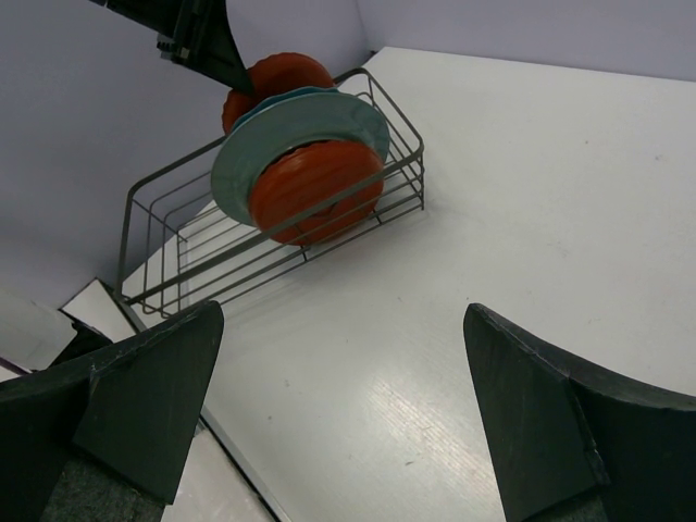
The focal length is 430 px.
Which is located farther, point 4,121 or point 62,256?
point 62,256

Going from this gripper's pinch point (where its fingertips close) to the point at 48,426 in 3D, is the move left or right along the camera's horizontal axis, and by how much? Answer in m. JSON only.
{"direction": "left", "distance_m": 0.043}

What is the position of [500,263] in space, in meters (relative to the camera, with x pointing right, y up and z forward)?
(0.160, -0.006, 0.476)

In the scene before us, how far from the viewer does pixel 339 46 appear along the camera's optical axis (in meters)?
0.88

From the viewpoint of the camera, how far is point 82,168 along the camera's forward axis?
0.65 metres

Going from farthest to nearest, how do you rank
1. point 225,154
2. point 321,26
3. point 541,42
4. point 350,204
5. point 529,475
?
point 321,26 → point 541,42 → point 350,204 → point 225,154 → point 529,475

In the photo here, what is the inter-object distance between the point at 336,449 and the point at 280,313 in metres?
0.19

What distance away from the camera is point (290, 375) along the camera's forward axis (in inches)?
18.99

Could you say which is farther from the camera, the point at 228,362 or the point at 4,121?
the point at 4,121

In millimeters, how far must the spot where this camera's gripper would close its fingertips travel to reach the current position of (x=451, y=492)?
289

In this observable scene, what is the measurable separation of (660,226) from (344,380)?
367 mm

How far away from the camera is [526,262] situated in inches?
18.32

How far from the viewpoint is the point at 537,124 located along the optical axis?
589 mm

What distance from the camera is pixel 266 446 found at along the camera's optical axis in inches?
17.40

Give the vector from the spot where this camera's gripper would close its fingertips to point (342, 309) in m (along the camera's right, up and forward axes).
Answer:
(-0.013, -0.042, 0.365)

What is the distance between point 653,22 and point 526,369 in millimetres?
630

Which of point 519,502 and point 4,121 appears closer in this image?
point 519,502

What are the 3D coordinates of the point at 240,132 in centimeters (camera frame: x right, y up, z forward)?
(-11.5, 12.4, 42.0)

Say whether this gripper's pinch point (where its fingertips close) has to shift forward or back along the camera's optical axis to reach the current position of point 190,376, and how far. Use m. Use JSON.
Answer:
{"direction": "back", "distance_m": 0.026}

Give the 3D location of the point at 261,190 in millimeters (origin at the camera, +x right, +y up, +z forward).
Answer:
(-103, 72, 459)

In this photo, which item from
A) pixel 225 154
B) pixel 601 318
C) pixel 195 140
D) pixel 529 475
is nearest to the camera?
pixel 529 475

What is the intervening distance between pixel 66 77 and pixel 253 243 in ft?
1.27

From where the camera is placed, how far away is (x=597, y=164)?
51.1cm

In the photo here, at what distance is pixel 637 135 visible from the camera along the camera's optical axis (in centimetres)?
51.8

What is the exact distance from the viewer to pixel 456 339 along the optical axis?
440mm

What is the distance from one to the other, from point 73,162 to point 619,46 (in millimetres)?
799

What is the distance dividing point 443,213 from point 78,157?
0.55 meters
